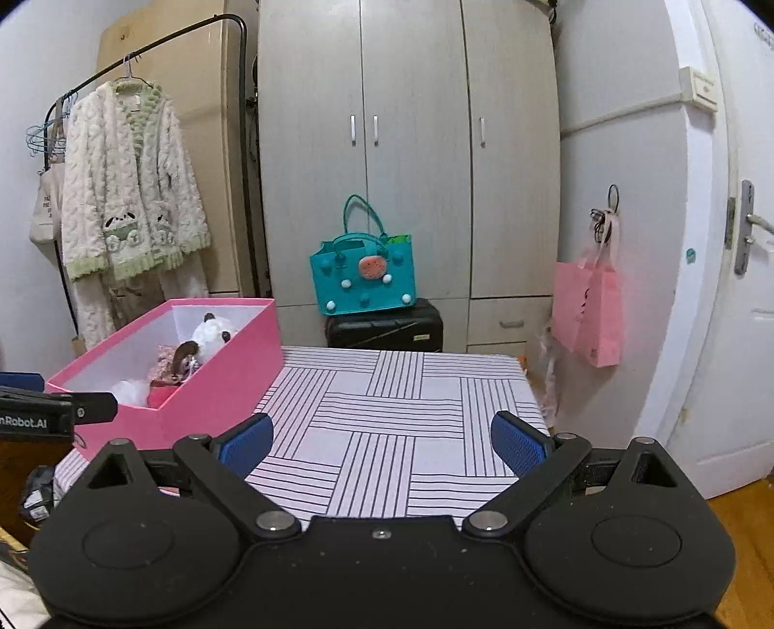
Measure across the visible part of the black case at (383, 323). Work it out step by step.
True size ≈ 34.8 cm
Endpoints: (325, 321), (443, 326)
Size in the image = √((443 - 325)² + (326 - 321)²) = 118 px
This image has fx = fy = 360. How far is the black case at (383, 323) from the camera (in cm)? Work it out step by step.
Distance from the camera = focal length · true size / size in the image = 360 · 34.8 / 118 = 106.2 cm
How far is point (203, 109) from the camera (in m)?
1.009
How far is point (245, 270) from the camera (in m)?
1.318
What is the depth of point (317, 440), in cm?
37.8
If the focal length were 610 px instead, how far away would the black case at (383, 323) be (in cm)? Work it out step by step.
Distance from the camera = focal length · true size / size in the image = 610 · 34.8 / 118 = 179.9 cm
